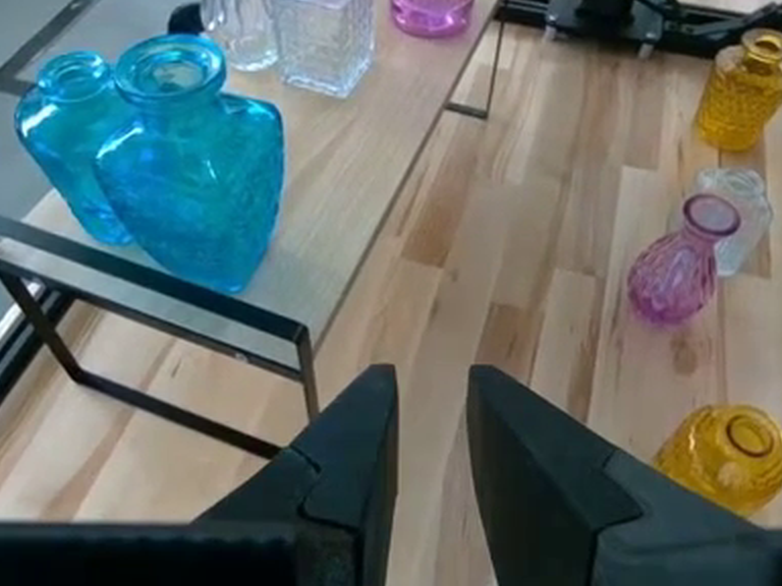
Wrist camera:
With the big teal vase at <194, 159> as reference, select right or left: where is the slim pink vase at <673, 271> in the image?
1) left
2) right
Answer: 2) right
To reach where the slim pink vase at <673, 271> sits, must the big teal vase at <194, 159> move closer to the camera or farther from the camera?
1) closer
2) farther
Answer: 2) farther
Does the big teal vase at <194, 159> measure narrower than 15 centimeters?
1) Yes
2) No
Answer: 1) Yes
For moving the big teal vase at <194, 159> to the slim pink vase at <673, 271>, state the direction in the image: up or down.
1) down
2) up
Answer: 1) down
